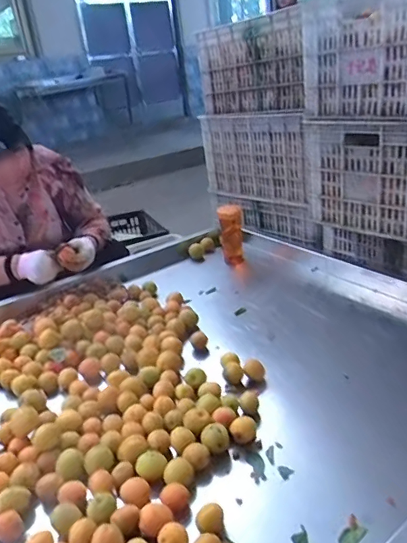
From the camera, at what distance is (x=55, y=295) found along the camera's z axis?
1.256 metres

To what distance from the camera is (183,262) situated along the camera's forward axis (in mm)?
1420

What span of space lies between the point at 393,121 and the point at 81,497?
3.003 ft

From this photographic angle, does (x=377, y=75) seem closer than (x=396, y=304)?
Yes

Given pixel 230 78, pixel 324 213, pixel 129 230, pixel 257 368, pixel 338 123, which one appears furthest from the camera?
pixel 129 230

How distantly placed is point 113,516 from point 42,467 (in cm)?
16.3

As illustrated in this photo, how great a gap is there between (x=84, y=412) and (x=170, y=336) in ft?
0.802

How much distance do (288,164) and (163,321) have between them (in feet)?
2.082

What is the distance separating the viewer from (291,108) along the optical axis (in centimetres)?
127.7

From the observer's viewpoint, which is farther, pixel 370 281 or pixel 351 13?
pixel 370 281

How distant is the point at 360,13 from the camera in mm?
913

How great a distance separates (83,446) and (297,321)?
548 mm

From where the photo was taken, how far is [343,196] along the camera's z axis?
1.125 metres

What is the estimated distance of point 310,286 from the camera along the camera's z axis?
1.248 metres

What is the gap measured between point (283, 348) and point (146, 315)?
34.1 cm

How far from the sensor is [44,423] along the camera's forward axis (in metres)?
0.765

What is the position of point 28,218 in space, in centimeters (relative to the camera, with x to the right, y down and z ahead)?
(-54.0, -16.3, 137.3)

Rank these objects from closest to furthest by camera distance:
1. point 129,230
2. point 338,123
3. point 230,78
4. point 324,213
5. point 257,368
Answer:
point 257,368 < point 338,123 < point 324,213 < point 230,78 < point 129,230

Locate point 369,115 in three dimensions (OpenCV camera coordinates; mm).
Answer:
(363, -342, 977)

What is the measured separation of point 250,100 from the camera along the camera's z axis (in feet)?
4.491

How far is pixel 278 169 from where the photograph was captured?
139.2cm

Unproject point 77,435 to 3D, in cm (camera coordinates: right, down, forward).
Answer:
(-21.2, 27.6, 76.0)

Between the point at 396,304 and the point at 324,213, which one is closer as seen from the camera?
the point at 396,304
